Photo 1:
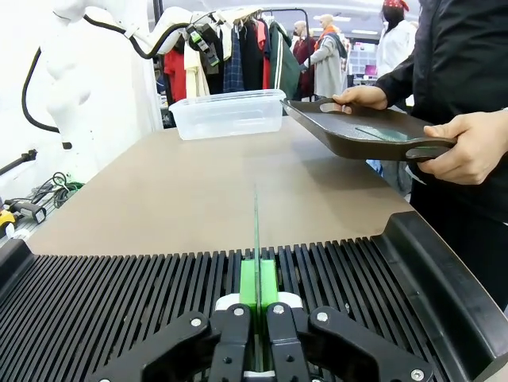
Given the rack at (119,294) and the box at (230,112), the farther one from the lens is the box.
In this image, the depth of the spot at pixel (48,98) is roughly 701 millimeters.
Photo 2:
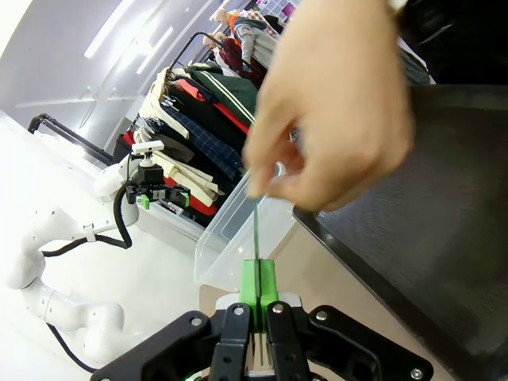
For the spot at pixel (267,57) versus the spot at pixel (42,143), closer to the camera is the spot at pixel (42,143).
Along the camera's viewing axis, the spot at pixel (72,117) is 3085 millimeters out.
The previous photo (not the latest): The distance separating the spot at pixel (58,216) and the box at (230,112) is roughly 500 millimeters.
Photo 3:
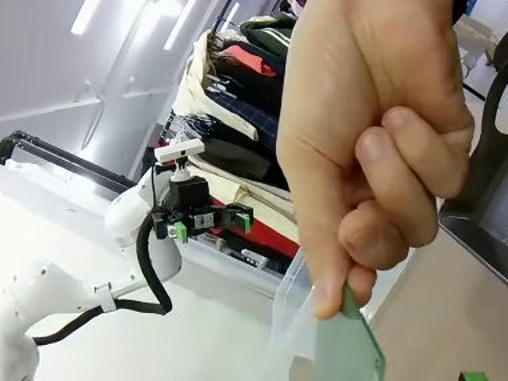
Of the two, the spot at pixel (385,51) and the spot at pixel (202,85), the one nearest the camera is the spot at pixel (385,51).
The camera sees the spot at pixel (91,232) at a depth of 1914 millimeters.
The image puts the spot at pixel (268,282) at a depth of 2240 millimeters.
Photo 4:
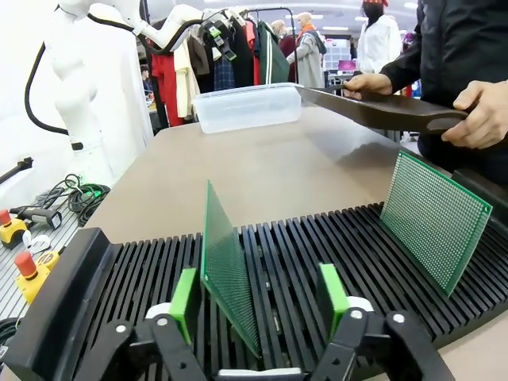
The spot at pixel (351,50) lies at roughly 6882 millimeters from the camera.
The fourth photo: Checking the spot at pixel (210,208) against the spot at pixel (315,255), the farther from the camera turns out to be the spot at pixel (315,255).
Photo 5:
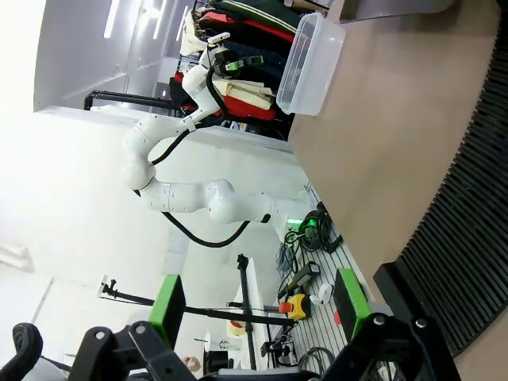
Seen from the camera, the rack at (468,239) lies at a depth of 279 millimeters.
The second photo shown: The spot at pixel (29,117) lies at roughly 2045 millimeters from the camera.
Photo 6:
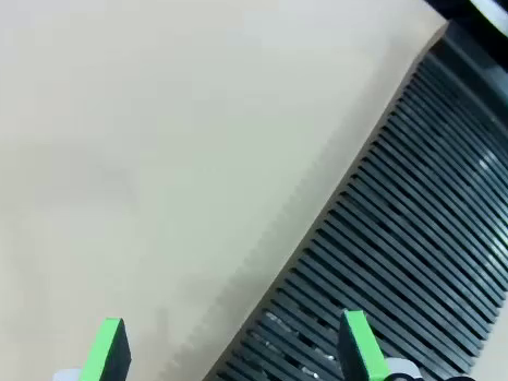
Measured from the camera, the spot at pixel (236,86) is 280 millimeters away.
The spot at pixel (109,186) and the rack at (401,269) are 204 millimeters apart.
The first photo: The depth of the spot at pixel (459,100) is 367 millimeters.
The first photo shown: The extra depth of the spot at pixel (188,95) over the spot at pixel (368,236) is 1609 millimeters.
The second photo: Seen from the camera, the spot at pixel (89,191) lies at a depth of 1630 millimeters.
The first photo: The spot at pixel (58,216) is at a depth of 410 millimeters.
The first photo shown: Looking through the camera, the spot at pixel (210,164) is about 570 millimeters away.
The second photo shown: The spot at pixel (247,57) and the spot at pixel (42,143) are 2001 millimeters apart.
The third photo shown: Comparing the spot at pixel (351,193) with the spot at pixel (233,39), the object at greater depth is the spot at pixel (233,39).
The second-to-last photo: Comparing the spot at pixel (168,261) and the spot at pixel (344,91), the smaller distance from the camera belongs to the spot at pixel (344,91).
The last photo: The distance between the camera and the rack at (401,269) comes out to 254 millimeters.
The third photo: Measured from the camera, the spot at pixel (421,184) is 194 millimeters away.
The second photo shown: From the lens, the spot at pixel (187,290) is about 1891 millimeters away.
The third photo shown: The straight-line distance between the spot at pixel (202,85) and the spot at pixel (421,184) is 1661 millimeters.
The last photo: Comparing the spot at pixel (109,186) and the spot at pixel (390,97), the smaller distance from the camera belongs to the spot at pixel (109,186).
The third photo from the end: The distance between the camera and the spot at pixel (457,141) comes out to 319 millimeters.
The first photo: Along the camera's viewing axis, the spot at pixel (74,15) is 684 millimeters out.
